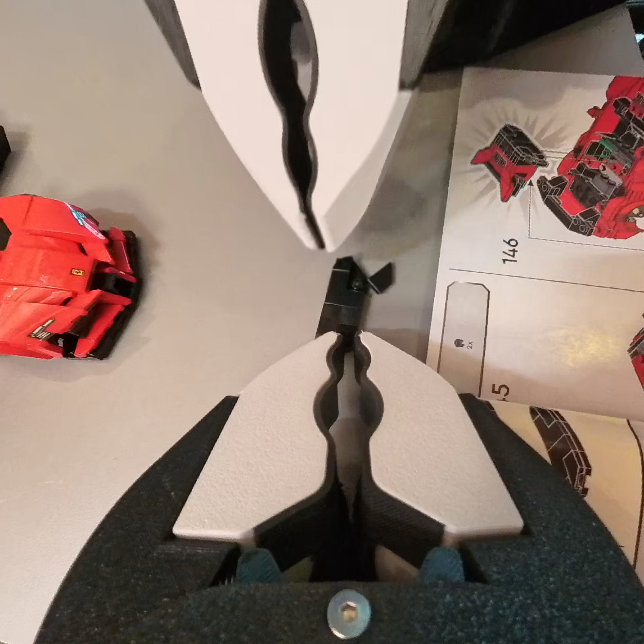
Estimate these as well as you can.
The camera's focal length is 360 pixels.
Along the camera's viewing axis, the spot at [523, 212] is 16 centimeters out.
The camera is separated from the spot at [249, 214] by 19 centimeters.
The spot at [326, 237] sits 13 centimeters from the camera.
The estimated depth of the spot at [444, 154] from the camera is 18 centimeters.
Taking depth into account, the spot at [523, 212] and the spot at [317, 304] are 10 centimeters apart.
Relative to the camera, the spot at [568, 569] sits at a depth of 5 centimeters.
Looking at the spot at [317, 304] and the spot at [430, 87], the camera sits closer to the spot at [317, 304].
